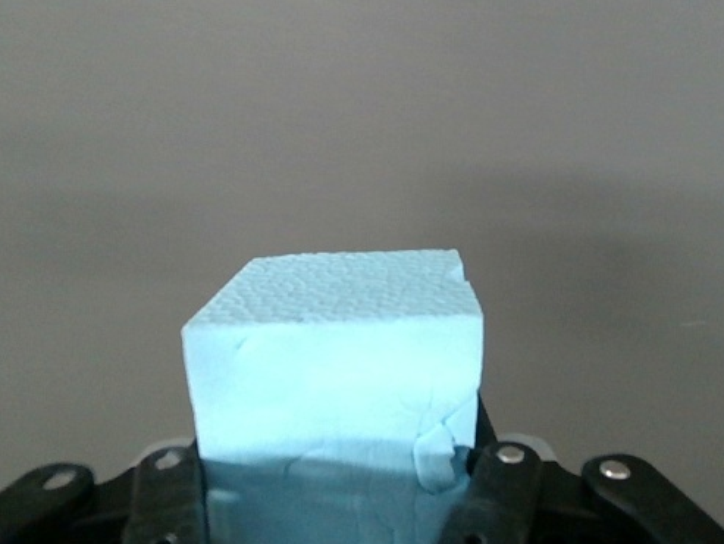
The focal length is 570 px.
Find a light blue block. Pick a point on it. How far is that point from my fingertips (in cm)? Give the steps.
Where the fingertips would meet: at (356, 430), depth ≈ 16.4 cm
Light blue block: at (334, 363), depth ≈ 11.8 cm
Forward = object depth - fingertip depth = 11.8 - 16.4 = -4.6 cm
Right of the fingertips ≈ -0.2 cm
Down from the fingertips ≈ -3.2 cm
Straight-line distance = sqrt(forward^2 + right^2 + down^2) = sqrt((-4.6)^2 + (-0.2)^2 + (-3.2)^2) = 5.6 cm
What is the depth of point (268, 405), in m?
0.118
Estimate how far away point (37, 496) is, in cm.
10.1
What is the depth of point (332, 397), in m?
0.118
